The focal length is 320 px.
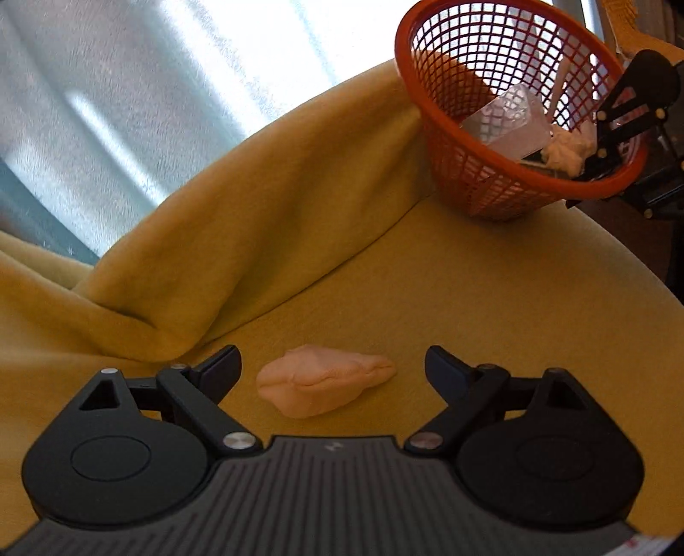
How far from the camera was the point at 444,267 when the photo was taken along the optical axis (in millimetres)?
309

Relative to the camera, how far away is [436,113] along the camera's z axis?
0.162 meters

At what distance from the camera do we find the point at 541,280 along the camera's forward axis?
0.251 m

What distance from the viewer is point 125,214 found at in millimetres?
362

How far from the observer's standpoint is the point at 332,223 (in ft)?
1.131

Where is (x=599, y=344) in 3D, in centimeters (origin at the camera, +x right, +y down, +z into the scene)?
(21.5, 5.8, 19.1)

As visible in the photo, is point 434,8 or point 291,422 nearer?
point 434,8

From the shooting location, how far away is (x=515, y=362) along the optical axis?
22.0cm

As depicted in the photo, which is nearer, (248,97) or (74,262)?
(74,262)

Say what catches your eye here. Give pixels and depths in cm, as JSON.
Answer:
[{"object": "untouched pink wad", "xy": [324, 385], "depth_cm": 21.0}, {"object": "yellow blanket", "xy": [470, 299], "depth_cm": 27.4}]

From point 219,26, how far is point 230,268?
1.120 ft

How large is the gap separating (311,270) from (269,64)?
0.318 meters

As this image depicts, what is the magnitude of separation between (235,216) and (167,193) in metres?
0.127

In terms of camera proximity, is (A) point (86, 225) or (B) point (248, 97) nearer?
(A) point (86, 225)

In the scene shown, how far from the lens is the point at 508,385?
0.083 meters

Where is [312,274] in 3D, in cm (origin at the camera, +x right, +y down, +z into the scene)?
(-2.6, 0.0, 36.7)

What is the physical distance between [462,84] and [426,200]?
0.496 feet

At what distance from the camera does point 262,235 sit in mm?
320
